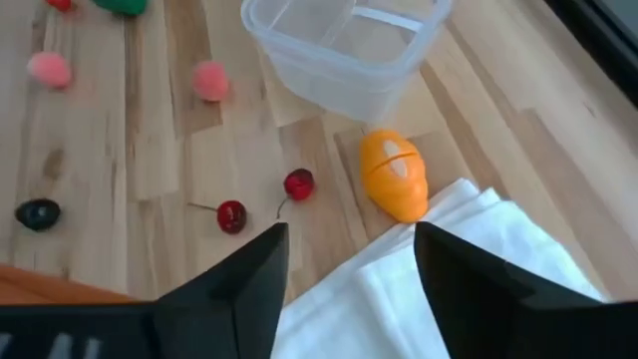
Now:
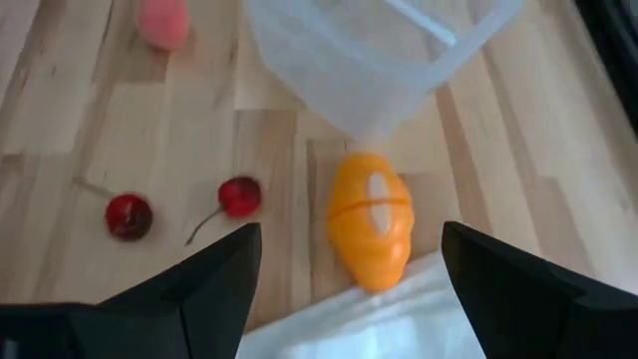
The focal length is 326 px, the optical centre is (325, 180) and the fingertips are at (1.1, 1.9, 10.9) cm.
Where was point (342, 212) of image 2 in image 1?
[371, 174]
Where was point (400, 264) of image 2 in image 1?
[423, 197]
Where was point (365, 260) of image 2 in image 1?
[397, 202]
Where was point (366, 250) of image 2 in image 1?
[395, 195]
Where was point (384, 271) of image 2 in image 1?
[413, 206]
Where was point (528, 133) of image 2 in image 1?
[501, 80]
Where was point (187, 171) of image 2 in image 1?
[258, 177]
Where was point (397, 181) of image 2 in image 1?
[405, 143]
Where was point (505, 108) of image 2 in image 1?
[477, 66]
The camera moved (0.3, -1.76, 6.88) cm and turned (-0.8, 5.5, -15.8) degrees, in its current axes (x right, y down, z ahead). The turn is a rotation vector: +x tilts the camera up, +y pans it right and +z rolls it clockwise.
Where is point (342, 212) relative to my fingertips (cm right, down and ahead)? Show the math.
Match in image 1: (371, 174)
Lens distortion: small
Without the rotation = (371, 174) rotated by (0.8, -5.5, 15.8) degrees = (340, 178)
Disparity in y = 178 - 212 = -34 px
Pixels from centre = 178 - 180 = -2 px
Depth = (focal length × move down - pixels from centre × move ahead) / disparity = (326 × (-1.76) - (-2) × 6.88) / (-34) = (-573.76 - (-13.76)) / (-34) = -560 / (-34) = 16.5 cm
Right of the camera = (x - centre x) × depth / focal length = (342 - 325) × 16.5 / 326 = 0.9 cm
Down from the camera = (y - centre y) × depth / focal length = (212 - 180) × 16.5 / 326 = 1.6 cm
Offset = (right, down, depth) - fingertips = (0.9, 1.6, 16.5) - (1.1, 1.9, 10.9) = (-0.2, -0.3, 5.6) cm
Is that point where the fingertips would close? no
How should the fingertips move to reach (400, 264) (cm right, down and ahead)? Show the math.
Match in image 1: (423, 197)
Lens distortion: small
Without the rotation = (423, 197) rotated by (0.8, -5.5, 15.8) degrees = (383, 213)
Disparity in y = 213 - 264 = -51 px
Pixels from centre = 213 - 180 = 33 px
Depth = (focal length × move down - pixels from centre × move ahead) / disparity = (326 × (-1.76) - 33 × 6.88) / (-51) = (-573.76 - 227.04) / (-51) = -800.8 / (-51) = 15.7 cm
Right of the camera = (x - centre x) × depth / focal length = (400 - 325) × 15.7 / 326 = 3.6 cm
Down from the camera = (y - centre y) × depth / focal length = (264 - 180) × 15.7 / 326 = 4.0 cm
Offset = (right, down, depth) - fingertips = (3.6, 4.0, 15.7) - (1.1, 1.9, 10.9) = (2.5, 2.1, 4.8) cm
Is that point where the fingertips would close? no
